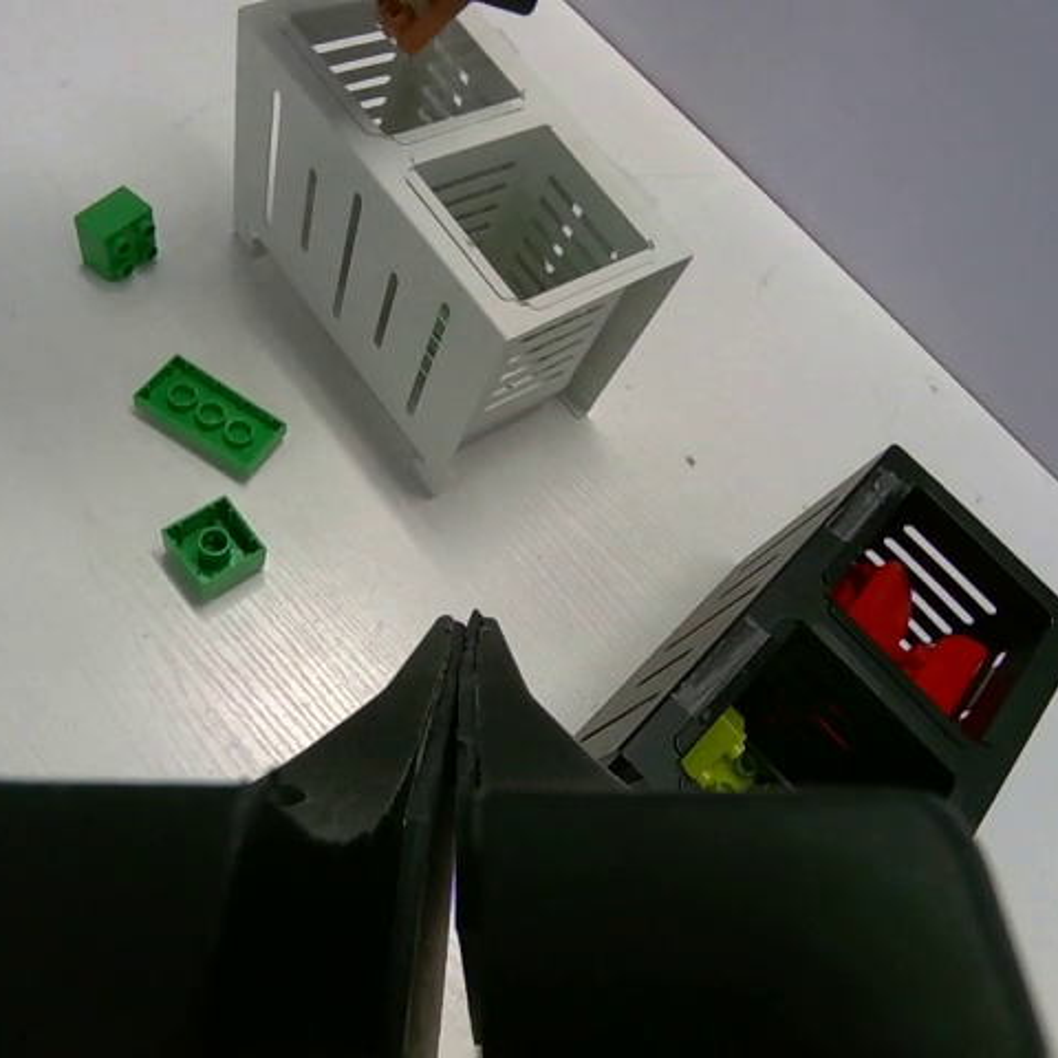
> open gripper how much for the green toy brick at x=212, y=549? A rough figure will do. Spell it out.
Four centimetres.
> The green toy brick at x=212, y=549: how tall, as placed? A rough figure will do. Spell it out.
Two centimetres.
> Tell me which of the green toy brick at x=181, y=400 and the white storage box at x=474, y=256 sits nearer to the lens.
The white storage box.
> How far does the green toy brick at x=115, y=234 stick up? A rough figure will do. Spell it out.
Three centimetres.
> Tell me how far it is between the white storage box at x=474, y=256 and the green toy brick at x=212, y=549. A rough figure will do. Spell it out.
Seventeen centimetres.
